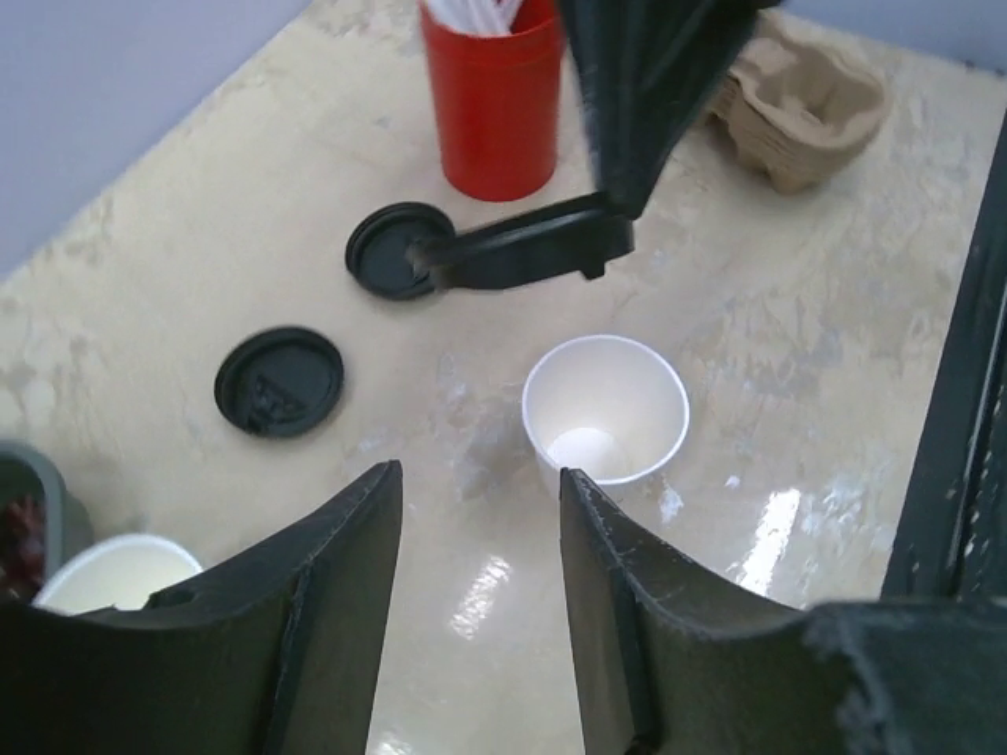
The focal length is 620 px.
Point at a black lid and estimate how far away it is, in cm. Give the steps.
Location: (277, 386)
Edge pixels: (216, 382), (342, 382)
Size in pixels = 342 - 216 = 126 px
Actual size ~ 9.0 cm
Distance = focal length * actual size / size in pixels = 620 * 9.0 / 126 = 44.3 cm
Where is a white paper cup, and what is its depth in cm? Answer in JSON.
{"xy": [603, 400], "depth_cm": 38.9}
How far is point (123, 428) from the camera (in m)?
0.45
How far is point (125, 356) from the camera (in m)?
0.47
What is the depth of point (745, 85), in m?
0.49
